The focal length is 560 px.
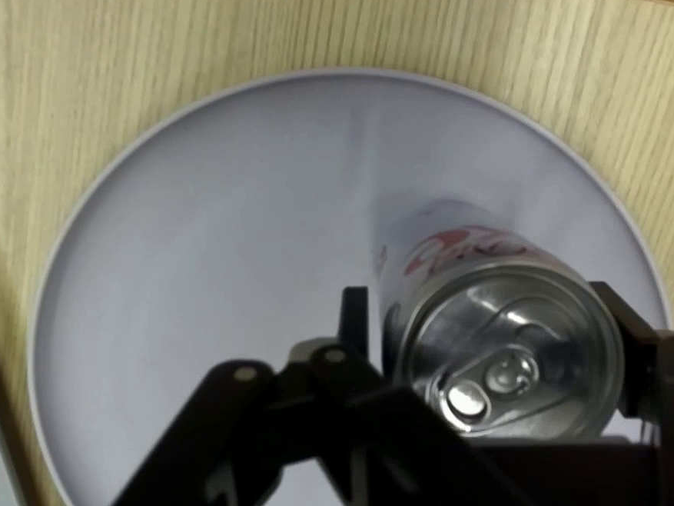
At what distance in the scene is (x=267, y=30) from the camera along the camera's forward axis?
216mm

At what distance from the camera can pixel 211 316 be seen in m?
0.243

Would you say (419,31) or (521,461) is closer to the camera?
(521,461)

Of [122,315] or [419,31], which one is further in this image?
[122,315]

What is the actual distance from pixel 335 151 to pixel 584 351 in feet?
0.409

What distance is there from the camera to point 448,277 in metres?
0.137

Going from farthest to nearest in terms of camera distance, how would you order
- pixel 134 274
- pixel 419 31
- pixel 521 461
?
pixel 134 274 → pixel 419 31 → pixel 521 461

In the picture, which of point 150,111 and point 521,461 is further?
point 150,111

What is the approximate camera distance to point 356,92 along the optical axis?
21.3 cm

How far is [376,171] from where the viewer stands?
22.2cm

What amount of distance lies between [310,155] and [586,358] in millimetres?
131

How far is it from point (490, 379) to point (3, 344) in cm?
22.0

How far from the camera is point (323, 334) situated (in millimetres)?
240

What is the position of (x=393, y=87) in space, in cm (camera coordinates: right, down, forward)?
(2.2, -6.2, 21.0)

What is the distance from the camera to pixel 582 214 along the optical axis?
214mm

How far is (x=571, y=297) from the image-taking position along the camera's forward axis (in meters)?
0.133

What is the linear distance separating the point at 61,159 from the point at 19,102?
1.03 inches

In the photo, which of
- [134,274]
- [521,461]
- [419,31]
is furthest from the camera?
[134,274]

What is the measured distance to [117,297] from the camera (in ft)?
0.793

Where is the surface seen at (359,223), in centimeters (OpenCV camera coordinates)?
(0.9, -1.2, 22.8)

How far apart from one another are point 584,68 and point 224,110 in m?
0.137

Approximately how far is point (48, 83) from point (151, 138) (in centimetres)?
5.3

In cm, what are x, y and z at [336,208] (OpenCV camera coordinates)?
(0.0, -1.8, 22.7)
